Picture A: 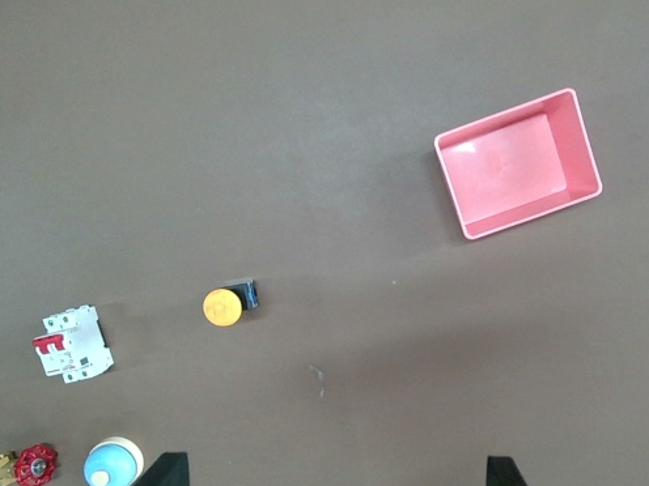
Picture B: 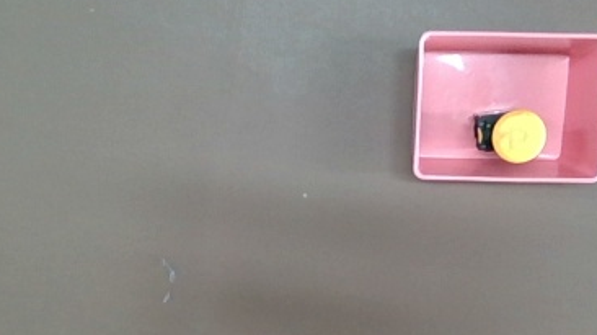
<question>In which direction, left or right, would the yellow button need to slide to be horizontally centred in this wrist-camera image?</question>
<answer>Left.</answer>
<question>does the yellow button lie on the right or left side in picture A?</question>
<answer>Left.</answer>
